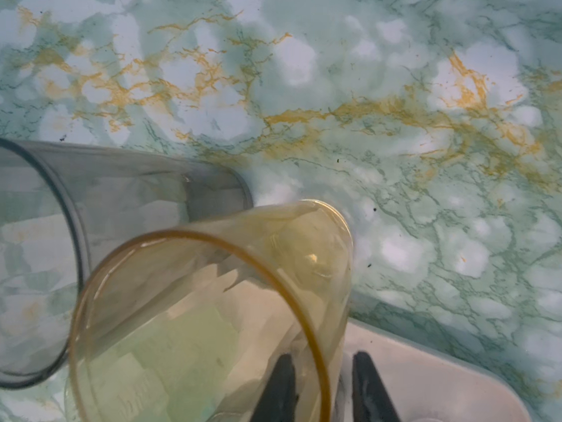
Operator: How far from the camera would you say the surface at x=534, y=91 is? Roughly is fine.
Robot: It's roughly 17 centimeters from the lens.
Operator: Would the surface at x=301, y=67 be more than 16 centimeters from the camera in this shot?
Robot: yes
Operator: The surface at x=316, y=26 is how far from the camera? Roughly is fine.
Robot: The depth is 21 centimeters.
Operator: Of the surface at x=63, y=50 and the surface at x=383, y=74, which is a longer way from the camera?
Robot: My answer is the surface at x=63, y=50.
Operator: So how far away from us is the surface at x=444, y=380 in this picture? Roughly is fine.
Robot: Roughly 21 centimeters from the viewpoint.
Operator: i need the depth for the surface at x=379, y=161
Roughly is fine.
Robot: 21 centimeters.
